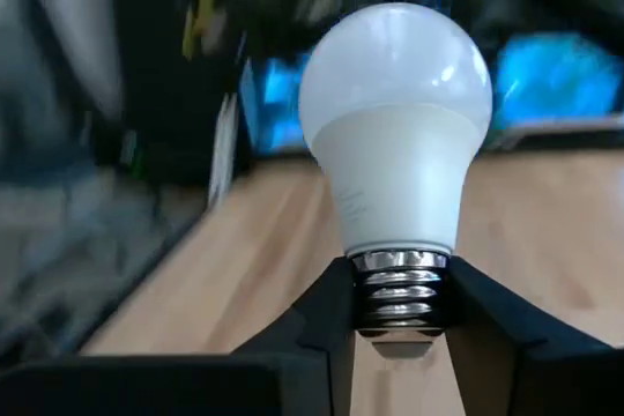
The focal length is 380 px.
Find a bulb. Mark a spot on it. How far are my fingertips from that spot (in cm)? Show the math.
Where the fingertips would meet: at (401, 273), depth ≈ 10.9 cm
Bulb: at (395, 90), depth ≈ 9.8 cm
Forward = object depth - fingertip depth = 9.8 - 10.9 = -1.1 cm
Right of the fingertips ≈ -0.2 cm
Down from the fingertips ≈ -5.0 cm
Distance = √(forward² + right² + down²) = √((-1.1)² + (-0.2)² + (-5.0)²) = 5.1 cm
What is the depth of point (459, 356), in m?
0.085
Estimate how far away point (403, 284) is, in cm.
9.1
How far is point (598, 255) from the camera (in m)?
0.379
